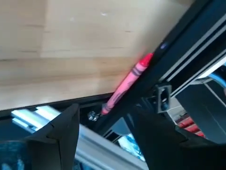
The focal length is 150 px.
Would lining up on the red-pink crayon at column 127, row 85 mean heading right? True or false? True.
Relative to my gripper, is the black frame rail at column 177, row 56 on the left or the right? Right.
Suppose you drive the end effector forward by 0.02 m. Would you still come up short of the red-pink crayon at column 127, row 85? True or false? True.
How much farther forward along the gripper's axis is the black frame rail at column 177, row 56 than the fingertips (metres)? 0.023 m.
